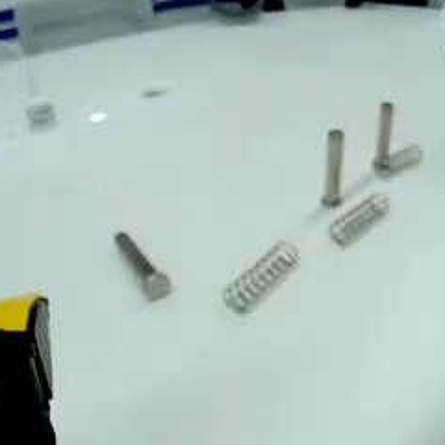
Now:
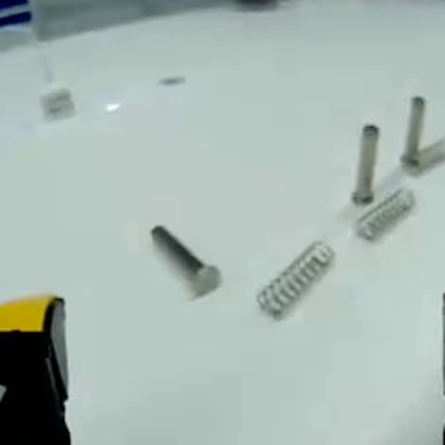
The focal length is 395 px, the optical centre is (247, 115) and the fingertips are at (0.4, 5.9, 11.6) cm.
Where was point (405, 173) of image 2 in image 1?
[375, 177]
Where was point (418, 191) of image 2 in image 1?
[391, 196]
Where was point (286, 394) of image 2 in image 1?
[249, 388]
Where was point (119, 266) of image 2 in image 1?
[91, 269]
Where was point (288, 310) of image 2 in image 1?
[252, 307]
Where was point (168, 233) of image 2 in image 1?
[129, 239]
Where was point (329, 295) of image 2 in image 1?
[295, 294]
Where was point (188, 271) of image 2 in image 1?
[141, 278]
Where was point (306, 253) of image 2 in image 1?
[272, 252]
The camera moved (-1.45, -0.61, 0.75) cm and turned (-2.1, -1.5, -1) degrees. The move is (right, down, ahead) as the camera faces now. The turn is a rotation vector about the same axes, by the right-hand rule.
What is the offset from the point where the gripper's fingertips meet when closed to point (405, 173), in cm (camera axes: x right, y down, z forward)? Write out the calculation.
Same point in image 1: (375, 177)
Lens distortion: too large to triangulate
Estimated depth ≈ 30.6 cm
Right of the camera ≈ 13.0 cm
Down from the camera ≈ 4.8 cm
Offset = (right, down, depth) - fingertips = (13.0, 4.8, 30.6) - (0.4, 5.9, 11.6) = (12.6, -1.1, 19.0) cm
Would the fingertips close on that exact spot? no
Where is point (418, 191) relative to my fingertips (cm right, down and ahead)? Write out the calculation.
Same point in image 1: (391, 196)
Lens distortion: too large to triangulate
Estimated depth ≈ 27.9 cm
Right of the camera ≈ 13.1 cm
Down from the camera ≈ 5.9 cm
Offset = (right, down, depth) - fingertips = (13.1, 5.9, 27.9) - (0.4, 5.9, 11.6) = (12.7, 0.0, 16.3) cm
Would the fingertips close on that exact spot? no
